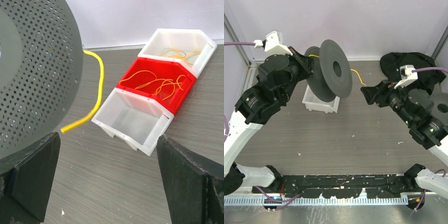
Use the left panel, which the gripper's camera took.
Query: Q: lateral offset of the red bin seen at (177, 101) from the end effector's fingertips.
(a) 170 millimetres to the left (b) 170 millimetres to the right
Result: b
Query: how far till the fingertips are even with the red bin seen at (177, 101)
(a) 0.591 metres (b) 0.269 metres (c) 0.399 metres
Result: b
